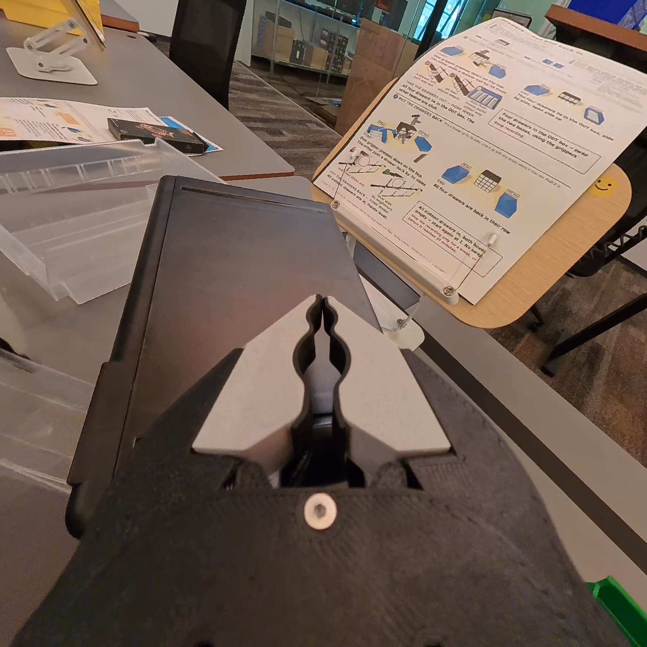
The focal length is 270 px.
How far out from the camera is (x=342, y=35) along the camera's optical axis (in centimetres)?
444.3

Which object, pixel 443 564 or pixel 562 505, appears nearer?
pixel 443 564

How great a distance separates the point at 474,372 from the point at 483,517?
0.513 meters

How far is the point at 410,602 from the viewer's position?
40mm

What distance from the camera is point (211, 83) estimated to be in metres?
1.222

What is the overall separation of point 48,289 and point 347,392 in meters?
0.424

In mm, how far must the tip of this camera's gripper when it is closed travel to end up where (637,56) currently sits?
1669

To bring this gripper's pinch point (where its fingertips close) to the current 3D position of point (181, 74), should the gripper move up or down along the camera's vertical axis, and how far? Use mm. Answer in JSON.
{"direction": "up", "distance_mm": 955}

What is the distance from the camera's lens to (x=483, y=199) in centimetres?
33.7

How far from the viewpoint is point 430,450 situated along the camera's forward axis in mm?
64

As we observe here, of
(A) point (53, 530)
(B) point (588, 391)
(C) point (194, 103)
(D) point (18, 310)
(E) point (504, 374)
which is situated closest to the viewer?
(A) point (53, 530)

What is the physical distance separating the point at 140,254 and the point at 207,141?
78.2 cm

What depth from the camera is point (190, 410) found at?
0.072m

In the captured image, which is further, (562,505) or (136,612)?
(562,505)

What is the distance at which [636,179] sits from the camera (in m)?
1.447

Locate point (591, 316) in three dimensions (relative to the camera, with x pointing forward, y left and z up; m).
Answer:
(2.216, -2.191, 0.059)

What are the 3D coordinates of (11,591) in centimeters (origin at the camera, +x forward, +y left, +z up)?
(21.1, 24.3, -20.9)

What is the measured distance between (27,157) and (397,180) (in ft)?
1.708

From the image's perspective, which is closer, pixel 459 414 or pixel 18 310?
pixel 459 414

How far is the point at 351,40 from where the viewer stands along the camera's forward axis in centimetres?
458.7

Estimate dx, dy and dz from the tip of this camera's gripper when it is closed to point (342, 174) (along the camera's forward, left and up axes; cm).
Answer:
(24.1, -2.7, 20.2)

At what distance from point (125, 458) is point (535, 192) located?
1.457 ft

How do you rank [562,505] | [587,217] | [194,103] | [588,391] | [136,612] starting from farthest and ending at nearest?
[588,391] > [194,103] > [562,505] > [587,217] > [136,612]

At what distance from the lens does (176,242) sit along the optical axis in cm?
19.1

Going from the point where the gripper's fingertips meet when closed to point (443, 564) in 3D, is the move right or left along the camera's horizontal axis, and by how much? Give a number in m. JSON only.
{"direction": "right", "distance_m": 0.019}

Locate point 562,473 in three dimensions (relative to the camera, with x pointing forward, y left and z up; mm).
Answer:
(415, -366, -229)

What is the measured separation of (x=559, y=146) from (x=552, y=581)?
445 mm
